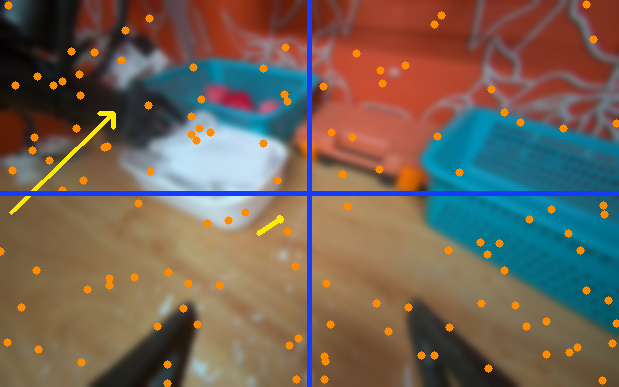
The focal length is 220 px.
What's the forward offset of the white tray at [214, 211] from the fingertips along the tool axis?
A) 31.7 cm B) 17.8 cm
B)
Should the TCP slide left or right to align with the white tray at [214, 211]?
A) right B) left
B)
